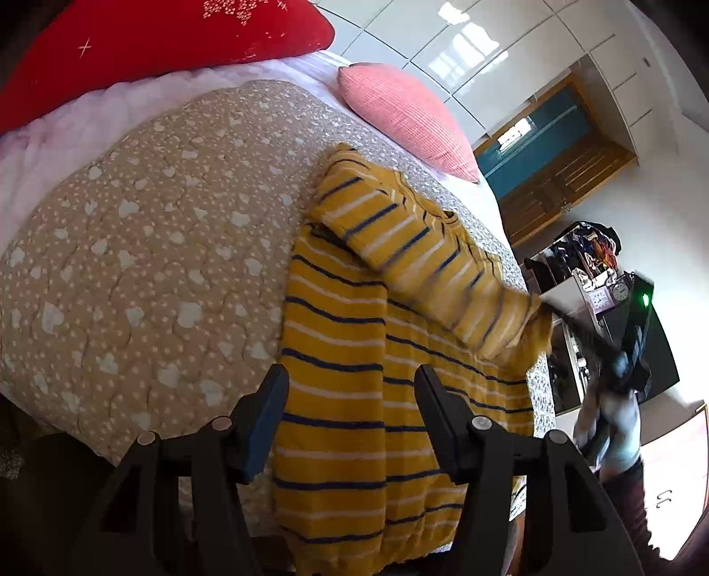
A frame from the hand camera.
Locate the quilt and estimate the distance from the camera (inches). If it isn't there, say "n/a". (146, 247), 5.8 inches
Looking from the camera, how much further away is the spot at (300, 223) than the spot at (279, 451), in inches? Reply in plain English. Approximately 4.6 inches.
Would you say the spot at (468, 315) is behind the spot at (317, 284), depth-wise, from the camera's view? True or false? True.
